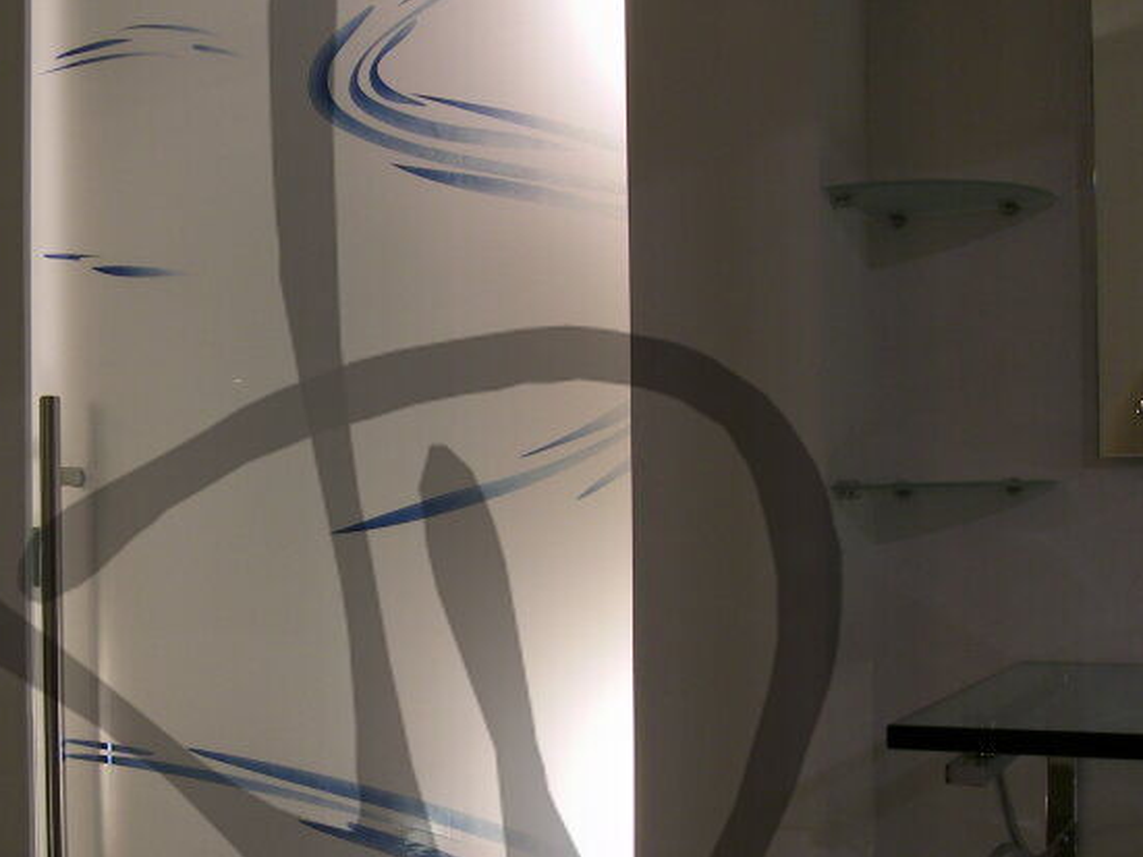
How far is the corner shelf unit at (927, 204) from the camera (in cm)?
155.7
